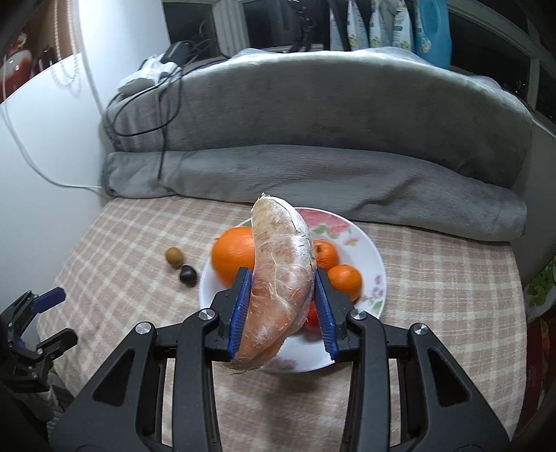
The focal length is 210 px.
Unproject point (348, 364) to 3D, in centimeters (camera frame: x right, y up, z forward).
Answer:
(6.3, -13.1, 15.5)

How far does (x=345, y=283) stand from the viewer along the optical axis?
6.70 inches

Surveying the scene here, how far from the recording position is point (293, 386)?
14.7 centimetres

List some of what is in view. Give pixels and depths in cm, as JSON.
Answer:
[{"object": "white floral plate", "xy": [368, 250], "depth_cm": 20.2}]

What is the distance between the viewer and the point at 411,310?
0.584 feet

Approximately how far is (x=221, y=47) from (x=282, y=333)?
1116mm

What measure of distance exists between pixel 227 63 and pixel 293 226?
262 millimetres

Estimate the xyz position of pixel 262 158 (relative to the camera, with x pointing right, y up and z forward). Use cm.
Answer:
(-2.3, 8.3, 28.5)

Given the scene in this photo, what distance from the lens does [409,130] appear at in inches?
8.36

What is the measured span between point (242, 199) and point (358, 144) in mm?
183

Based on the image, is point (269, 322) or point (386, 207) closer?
point (269, 322)

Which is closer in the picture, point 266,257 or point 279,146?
point 266,257

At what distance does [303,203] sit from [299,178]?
0.108 ft

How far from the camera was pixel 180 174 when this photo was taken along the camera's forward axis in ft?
1.072

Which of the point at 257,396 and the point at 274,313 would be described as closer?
the point at 274,313

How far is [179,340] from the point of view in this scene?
6.0 cm

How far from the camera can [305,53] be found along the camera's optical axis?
204 mm

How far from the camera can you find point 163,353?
0.202 feet
